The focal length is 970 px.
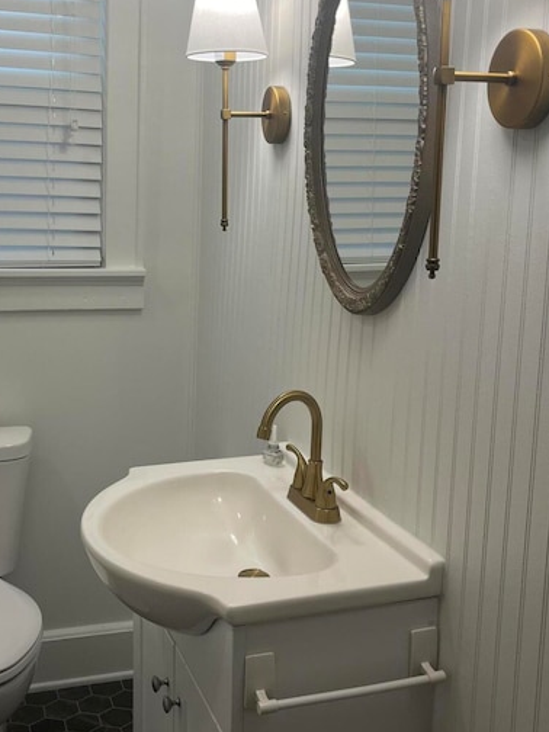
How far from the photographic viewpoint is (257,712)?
1.44 m

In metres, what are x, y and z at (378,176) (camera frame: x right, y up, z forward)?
(0.18, 0.33, 1.66)

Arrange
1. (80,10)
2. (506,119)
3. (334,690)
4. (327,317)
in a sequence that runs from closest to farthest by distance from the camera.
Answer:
(506,119) < (334,690) < (327,317) < (80,10)

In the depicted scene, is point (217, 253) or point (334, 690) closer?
point (334, 690)

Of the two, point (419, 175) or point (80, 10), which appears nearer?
point (419, 175)

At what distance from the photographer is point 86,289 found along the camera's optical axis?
275 centimetres

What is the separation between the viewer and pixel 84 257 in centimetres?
274

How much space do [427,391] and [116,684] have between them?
5.88ft

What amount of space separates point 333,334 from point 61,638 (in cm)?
151

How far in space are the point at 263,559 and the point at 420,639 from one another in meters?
0.43

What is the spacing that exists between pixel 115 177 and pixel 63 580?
1190 millimetres

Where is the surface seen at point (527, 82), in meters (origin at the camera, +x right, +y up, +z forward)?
(0.32, 0.36, 1.22)

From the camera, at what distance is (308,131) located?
1.91m

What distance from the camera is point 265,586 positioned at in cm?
146

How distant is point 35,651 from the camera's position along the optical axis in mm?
2213

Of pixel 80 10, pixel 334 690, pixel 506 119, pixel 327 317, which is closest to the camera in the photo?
pixel 506 119

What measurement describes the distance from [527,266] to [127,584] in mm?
760

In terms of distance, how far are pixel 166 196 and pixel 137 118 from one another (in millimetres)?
237

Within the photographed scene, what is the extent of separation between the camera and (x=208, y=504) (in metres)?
2.00

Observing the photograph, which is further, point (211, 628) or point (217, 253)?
point (217, 253)

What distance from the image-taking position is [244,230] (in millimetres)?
2409

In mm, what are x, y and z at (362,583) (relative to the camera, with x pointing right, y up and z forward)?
(131, -324, 1485)

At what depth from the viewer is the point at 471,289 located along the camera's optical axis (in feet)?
4.67
